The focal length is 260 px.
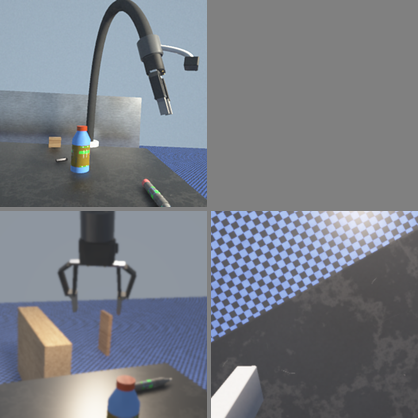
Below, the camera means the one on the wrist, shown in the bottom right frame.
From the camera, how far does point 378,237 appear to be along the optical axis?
1078 mm

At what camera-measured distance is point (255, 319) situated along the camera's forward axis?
318 mm

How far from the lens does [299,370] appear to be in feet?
1.047

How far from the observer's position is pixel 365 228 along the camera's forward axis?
108.3 centimetres

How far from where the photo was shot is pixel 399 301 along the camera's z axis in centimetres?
28.5

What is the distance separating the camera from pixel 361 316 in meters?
0.295

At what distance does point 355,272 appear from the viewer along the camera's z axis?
28.8cm

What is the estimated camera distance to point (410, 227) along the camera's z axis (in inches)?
41.15
